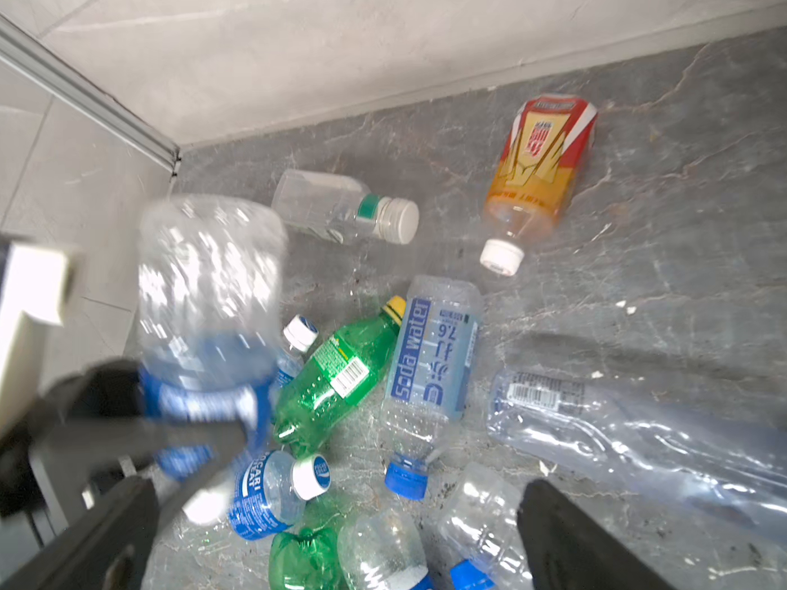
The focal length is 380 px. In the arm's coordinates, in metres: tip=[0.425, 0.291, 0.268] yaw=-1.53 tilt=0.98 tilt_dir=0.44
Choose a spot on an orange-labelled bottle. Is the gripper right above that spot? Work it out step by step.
Orange-labelled bottle: at (542, 163)
Where the gripper would land: (494, 462)
Gap right in the image ≈ 0.076 m
Gap up in the image ≈ 0.196 m
Image right, in the arm's axes = (cos(yaw), sin(yaw)) = (cos(-1.53), sin(-1.53)) = (0.041, -0.999)
Image up, in the arm's axes = (-sin(yaw), cos(yaw)) = (0.999, 0.041)
Move = gap right × image right + gap up × image up = 0.076 × (0.041, -0.999) + 0.196 × (0.999, 0.041) = (0.199, -0.068) m
Goal = tip + move = (0.425, 0.291) + (0.199, -0.068) = (0.624, 0.223) m
Distance to move = √(0.199² + (-0.068)²) = 0.210 m
Lined up (within 0.02 m)? 0.210 ≥ 0.02, so no
